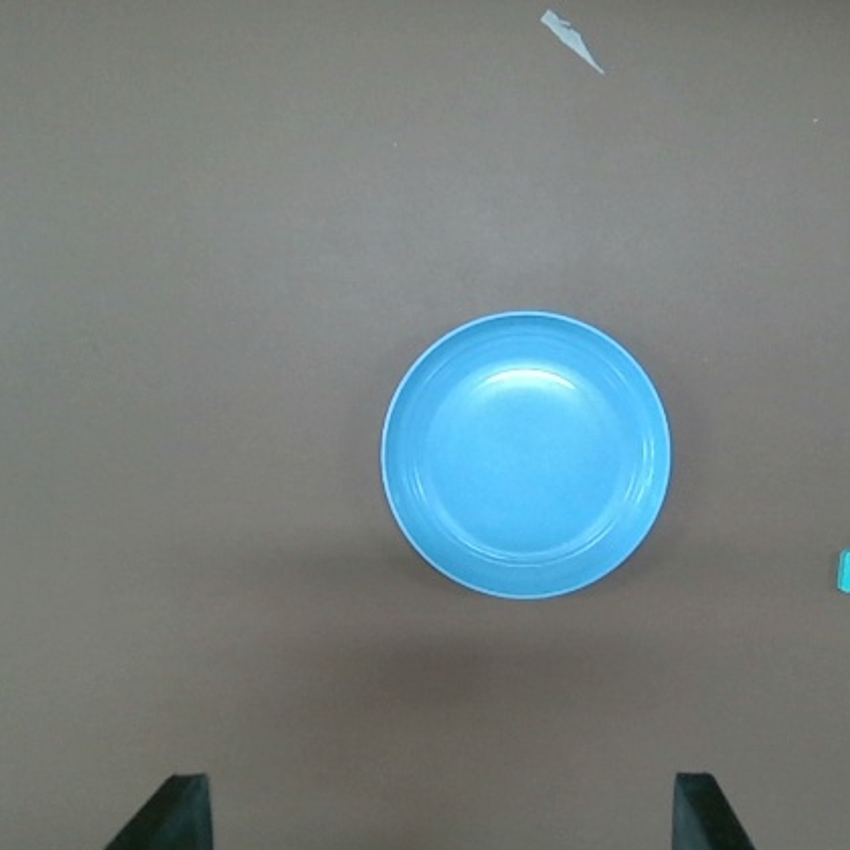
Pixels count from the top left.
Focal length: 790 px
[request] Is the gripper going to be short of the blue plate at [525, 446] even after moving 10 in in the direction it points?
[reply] yes
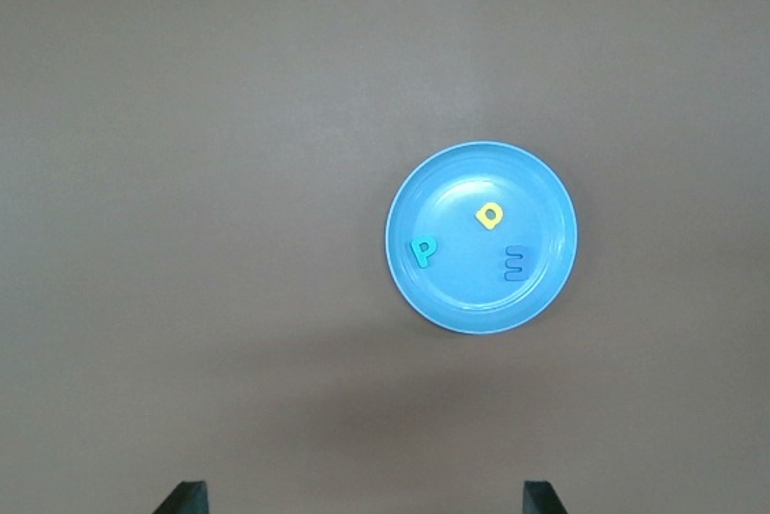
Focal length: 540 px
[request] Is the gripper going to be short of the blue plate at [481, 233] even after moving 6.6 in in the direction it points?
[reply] yes
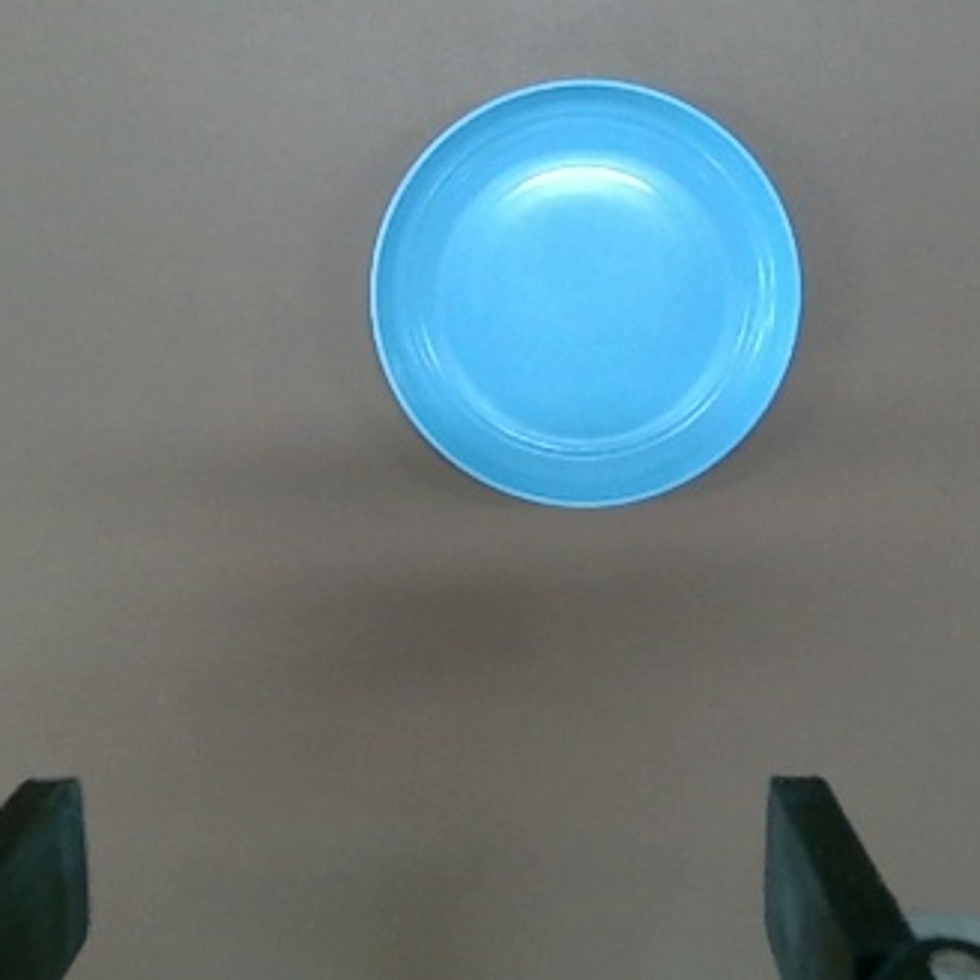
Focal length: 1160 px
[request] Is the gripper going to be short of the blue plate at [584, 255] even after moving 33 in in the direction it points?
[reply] no
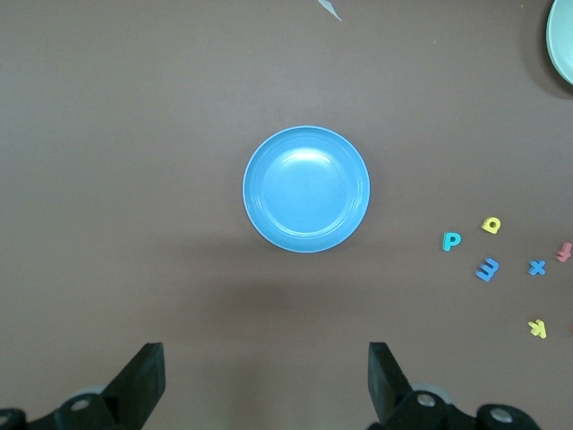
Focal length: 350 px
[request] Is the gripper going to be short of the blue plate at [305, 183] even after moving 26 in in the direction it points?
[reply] no
